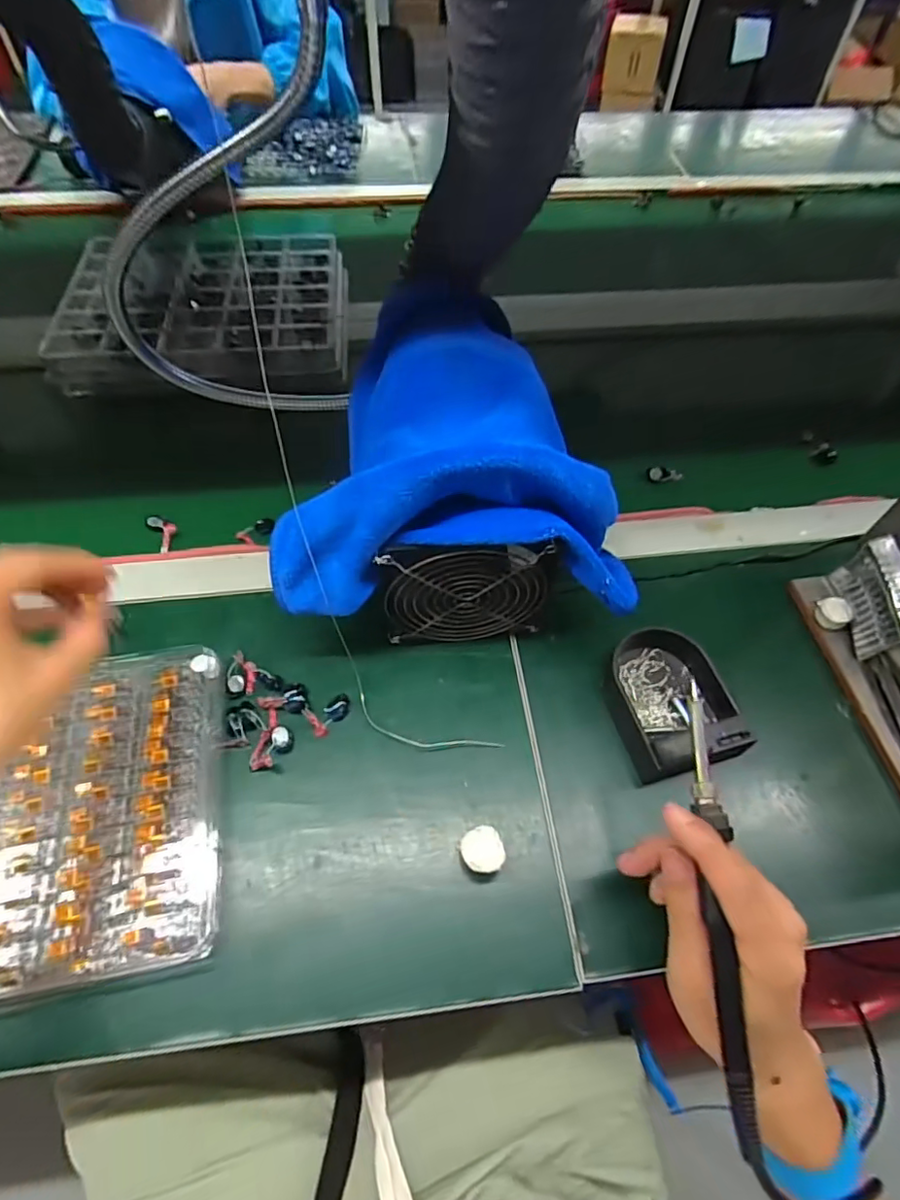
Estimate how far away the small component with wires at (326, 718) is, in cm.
41.7
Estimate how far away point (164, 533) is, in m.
0.512
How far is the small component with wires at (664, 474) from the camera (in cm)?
56.4
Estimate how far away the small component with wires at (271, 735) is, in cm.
40.5
